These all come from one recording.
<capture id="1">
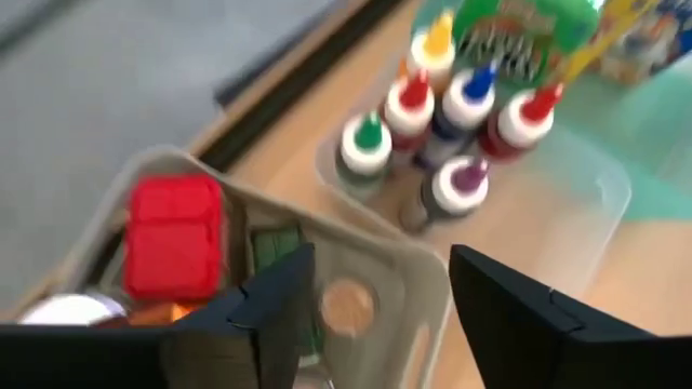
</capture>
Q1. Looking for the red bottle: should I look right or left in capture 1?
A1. Right

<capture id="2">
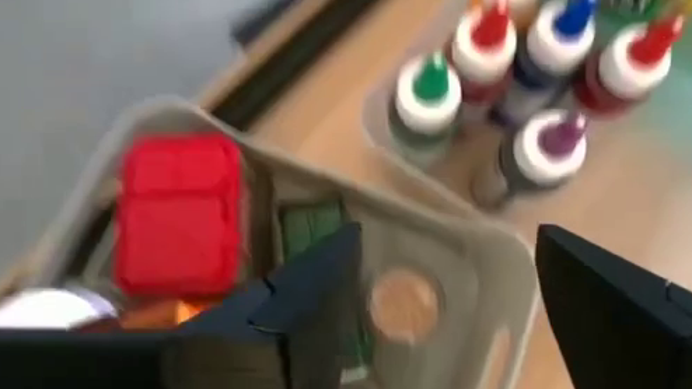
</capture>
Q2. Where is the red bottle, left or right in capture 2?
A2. Right

